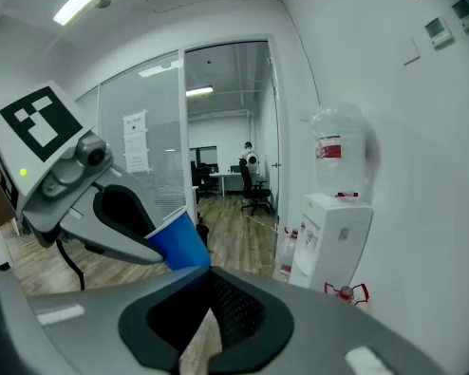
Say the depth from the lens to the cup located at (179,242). about 0.13 meters
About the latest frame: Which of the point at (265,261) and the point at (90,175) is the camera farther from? the point at (265,261)
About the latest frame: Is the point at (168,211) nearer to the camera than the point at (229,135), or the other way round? the point at (168,211)
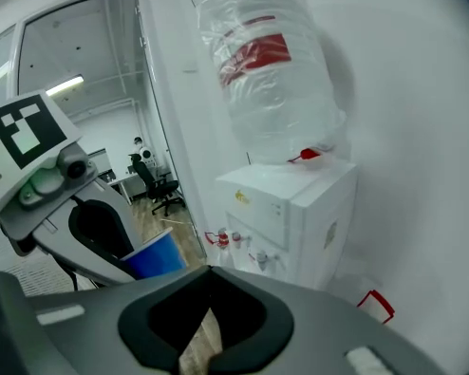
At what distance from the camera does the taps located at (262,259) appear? about 0.31 meters
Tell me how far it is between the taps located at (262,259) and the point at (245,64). about 0.40 meters
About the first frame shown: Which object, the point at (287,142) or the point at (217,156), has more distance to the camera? the point at (217,156)
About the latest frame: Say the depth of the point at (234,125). about 0.32 meters
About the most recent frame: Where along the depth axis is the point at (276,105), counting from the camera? about 0.23 meters
